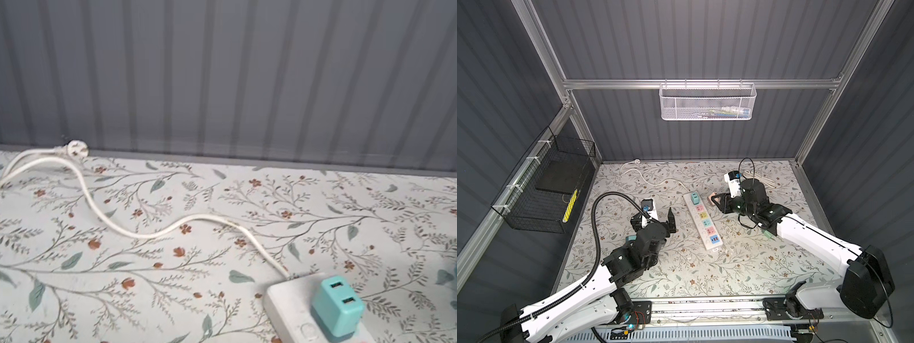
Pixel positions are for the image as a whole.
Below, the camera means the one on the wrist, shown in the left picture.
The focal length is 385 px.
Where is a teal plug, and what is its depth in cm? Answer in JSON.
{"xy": [339, 307], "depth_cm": 34.3}
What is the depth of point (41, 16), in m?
0.53
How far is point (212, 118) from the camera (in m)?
0.63
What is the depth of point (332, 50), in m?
0.56
